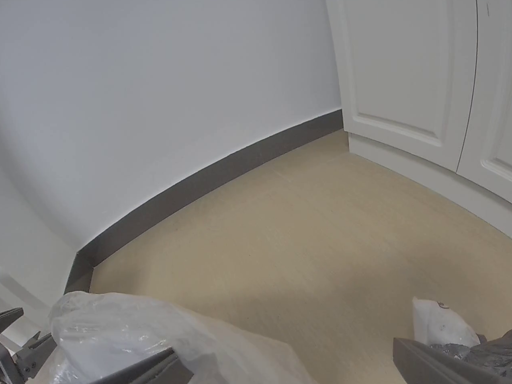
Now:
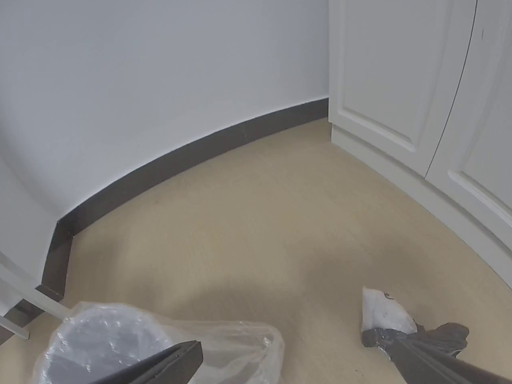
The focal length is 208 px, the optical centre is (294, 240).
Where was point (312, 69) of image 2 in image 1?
[320, 82]
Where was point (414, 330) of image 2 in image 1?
[476, 341]
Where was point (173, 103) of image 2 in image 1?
[185, 128]
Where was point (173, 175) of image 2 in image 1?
[191, 201]
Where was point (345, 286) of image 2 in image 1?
[387, 300]
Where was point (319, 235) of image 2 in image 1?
[352, 246]
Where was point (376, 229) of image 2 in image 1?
[413, 234]
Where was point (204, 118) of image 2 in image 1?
[218, 140]
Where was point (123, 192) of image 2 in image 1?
[142, 221]
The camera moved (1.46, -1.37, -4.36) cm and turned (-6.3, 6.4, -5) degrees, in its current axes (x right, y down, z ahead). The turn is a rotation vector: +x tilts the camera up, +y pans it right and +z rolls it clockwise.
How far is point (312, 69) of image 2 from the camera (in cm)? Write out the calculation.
Same point in image 1: (320, 82)
Lens distortion: too large to triangulate
Depth by eye ≈ 68.7 cm
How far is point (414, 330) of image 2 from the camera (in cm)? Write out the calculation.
Same point in image 1: (476, 341)
Lens distortion: too large to triangulate
Depth by eye ≈ 28.7 cm
